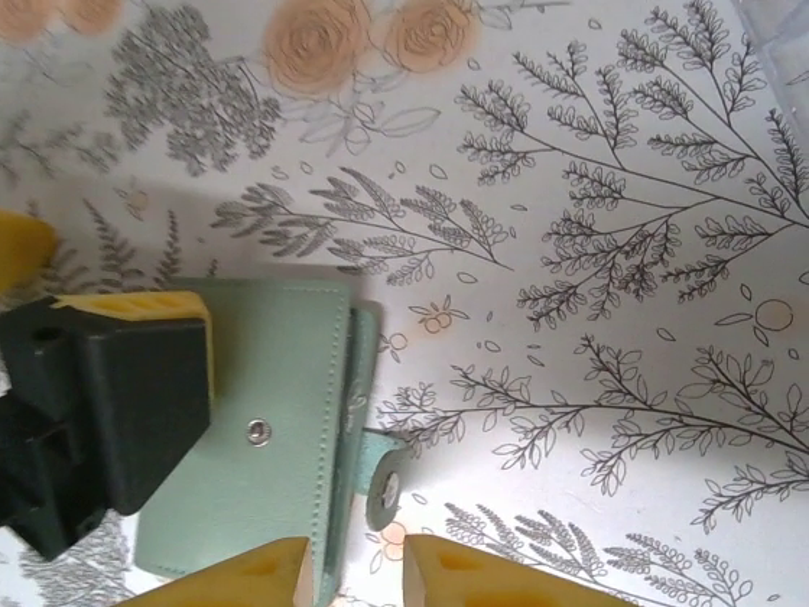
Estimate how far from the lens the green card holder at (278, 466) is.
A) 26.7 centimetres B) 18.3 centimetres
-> B) 18.3 centimetres
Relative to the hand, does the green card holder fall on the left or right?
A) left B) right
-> A) left
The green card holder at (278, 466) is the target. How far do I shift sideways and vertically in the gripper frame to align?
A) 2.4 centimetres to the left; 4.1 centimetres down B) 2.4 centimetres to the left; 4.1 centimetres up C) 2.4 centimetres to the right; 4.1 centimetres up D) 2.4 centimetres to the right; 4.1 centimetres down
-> A) 2.4 centimetres to the left; 4.1 centimetres down
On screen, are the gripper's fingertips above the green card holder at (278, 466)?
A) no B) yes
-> A) no
